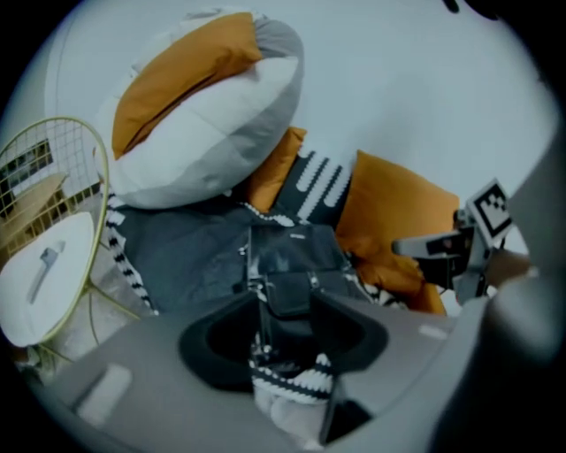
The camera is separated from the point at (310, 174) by 52.0 cm.
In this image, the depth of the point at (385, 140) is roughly 39.0 cm.
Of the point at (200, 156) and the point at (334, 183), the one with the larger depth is the point at (334, 183).
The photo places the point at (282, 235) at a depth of 31.3 cm.
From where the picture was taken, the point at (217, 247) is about 34.5 cm away.
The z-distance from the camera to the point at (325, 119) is 44.7 cm.
